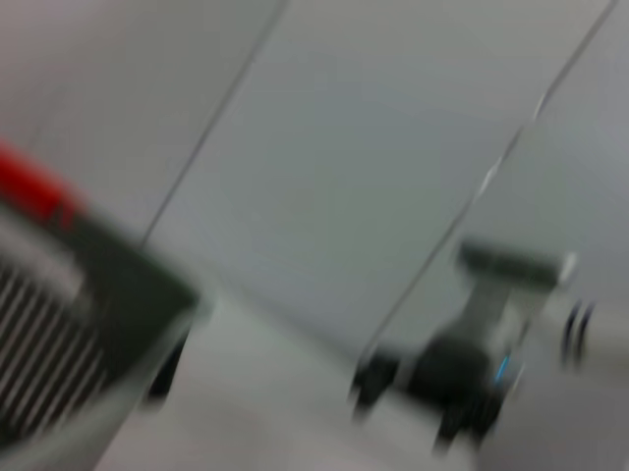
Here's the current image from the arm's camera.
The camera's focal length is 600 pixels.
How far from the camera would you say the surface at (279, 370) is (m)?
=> 0.839 meters.
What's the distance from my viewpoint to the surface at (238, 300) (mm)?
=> 936 millimeters.
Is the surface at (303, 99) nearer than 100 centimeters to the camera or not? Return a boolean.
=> True
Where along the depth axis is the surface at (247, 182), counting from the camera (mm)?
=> 894 millimeters.
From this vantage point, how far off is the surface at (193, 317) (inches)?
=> 13.7 inches.
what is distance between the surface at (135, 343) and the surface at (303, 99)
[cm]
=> 56.4 centimeters.
